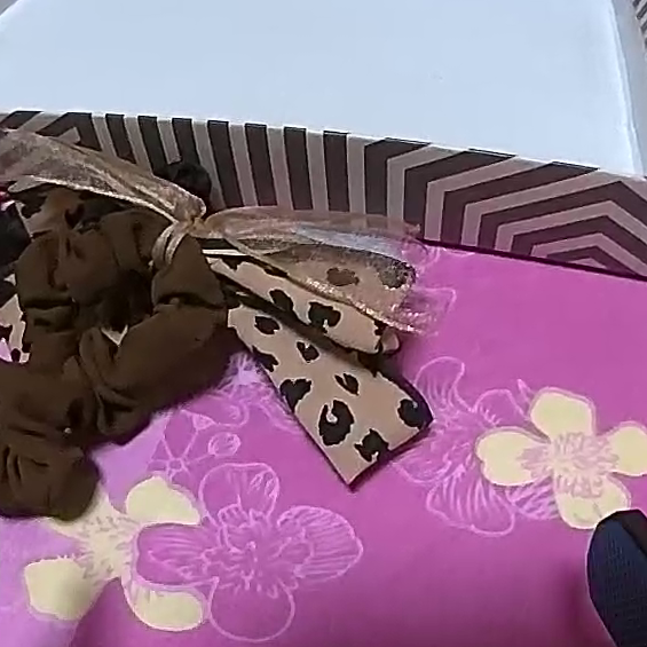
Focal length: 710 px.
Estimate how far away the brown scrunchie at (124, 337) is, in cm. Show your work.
True span ≈ 8.1 cm
Edges: (31, 515), (163, 219)
Span in pixels = √((163 - 31)² + (515 - 219)²) = 324 px
Depth = focal length × true span / span in pixels = 710 × 8.1 / 324 = 17.8 cm
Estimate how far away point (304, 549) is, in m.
0.152
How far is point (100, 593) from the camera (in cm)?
14.8
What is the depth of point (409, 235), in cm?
20.4
